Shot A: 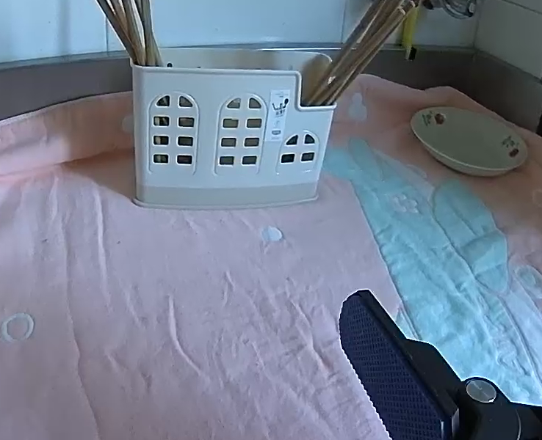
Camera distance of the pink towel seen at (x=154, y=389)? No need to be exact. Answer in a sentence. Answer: That's 27 centimetres.
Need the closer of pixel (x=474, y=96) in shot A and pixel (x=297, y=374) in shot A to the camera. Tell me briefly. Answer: Should be pixel (x=297, y=374) in shot A.
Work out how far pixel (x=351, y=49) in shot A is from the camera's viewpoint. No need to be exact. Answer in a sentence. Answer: I'd say 38 centimetres.
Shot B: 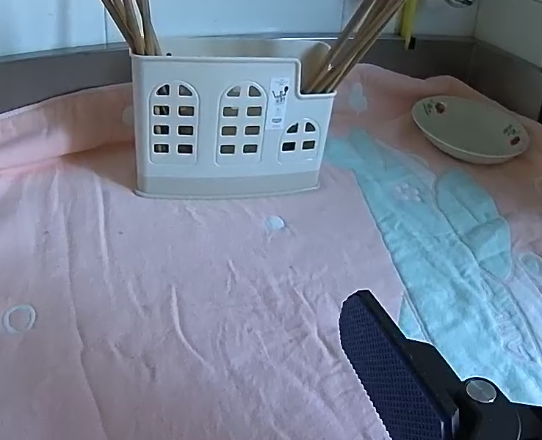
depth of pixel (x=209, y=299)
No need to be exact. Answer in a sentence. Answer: The camera is 34 centimetres from pixel (x=209, y=299).
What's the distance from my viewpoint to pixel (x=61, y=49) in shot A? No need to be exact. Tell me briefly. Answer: 44 centimetres, roughly.
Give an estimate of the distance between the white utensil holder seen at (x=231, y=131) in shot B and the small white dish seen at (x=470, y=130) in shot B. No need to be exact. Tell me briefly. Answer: Somewhere around 42 centimetres.
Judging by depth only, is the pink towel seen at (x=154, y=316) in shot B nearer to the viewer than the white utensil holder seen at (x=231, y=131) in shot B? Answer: yes
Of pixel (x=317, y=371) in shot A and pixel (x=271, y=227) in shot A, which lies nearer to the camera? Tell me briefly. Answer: Closer: pixel (x=317, y=371) in shot A
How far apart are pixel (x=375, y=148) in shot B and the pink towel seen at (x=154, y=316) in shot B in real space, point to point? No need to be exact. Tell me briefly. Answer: Around 38 centimetres.
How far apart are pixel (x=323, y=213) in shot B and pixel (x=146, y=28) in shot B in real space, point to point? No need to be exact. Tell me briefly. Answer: Around 24 centimetres, point to point.
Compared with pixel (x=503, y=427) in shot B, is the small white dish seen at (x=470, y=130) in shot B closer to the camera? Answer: no
